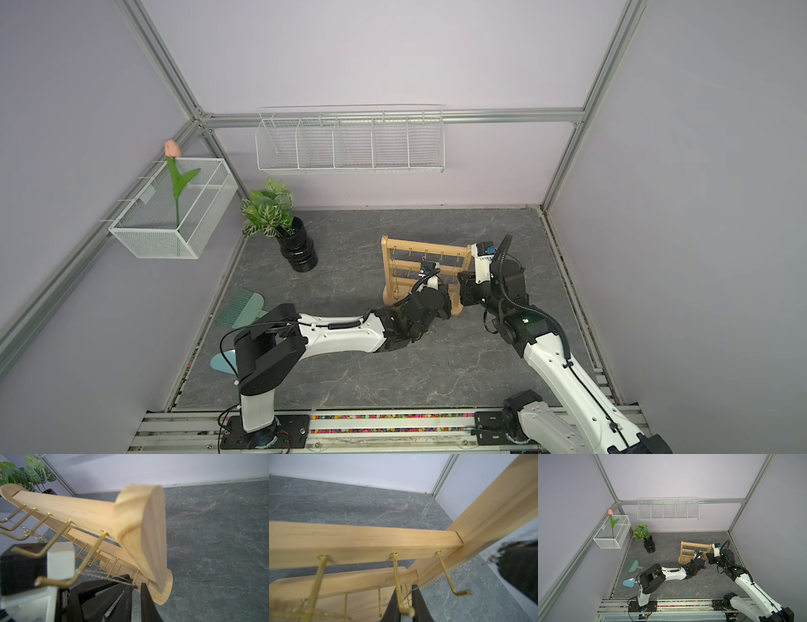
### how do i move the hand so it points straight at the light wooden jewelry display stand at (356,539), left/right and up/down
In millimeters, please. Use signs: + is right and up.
[-31, +59]

